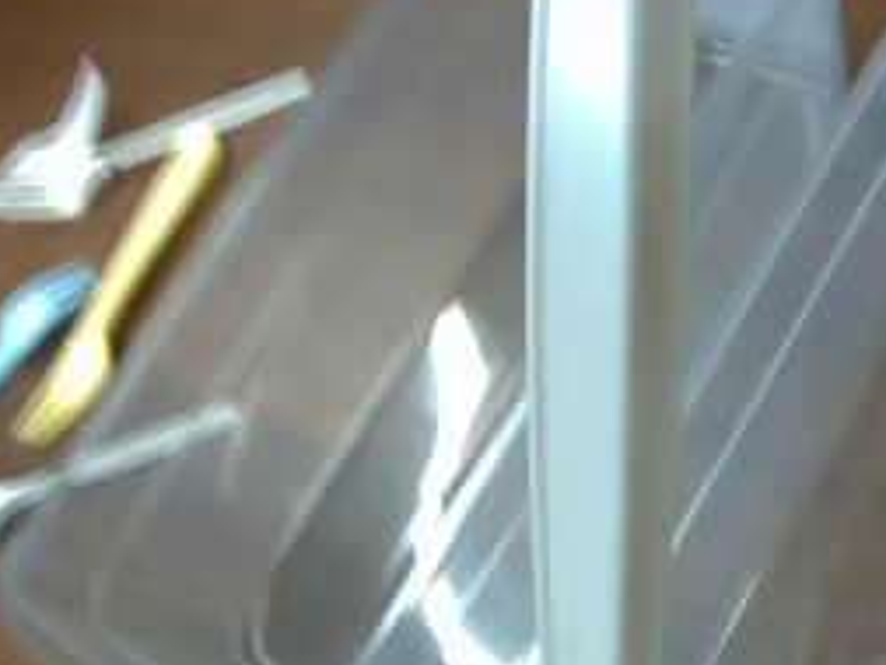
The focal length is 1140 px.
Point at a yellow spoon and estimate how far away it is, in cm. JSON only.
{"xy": [64, 397], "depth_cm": 47.7}
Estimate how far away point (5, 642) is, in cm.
44.6
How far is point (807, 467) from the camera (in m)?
0.366
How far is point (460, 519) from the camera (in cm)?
40.1
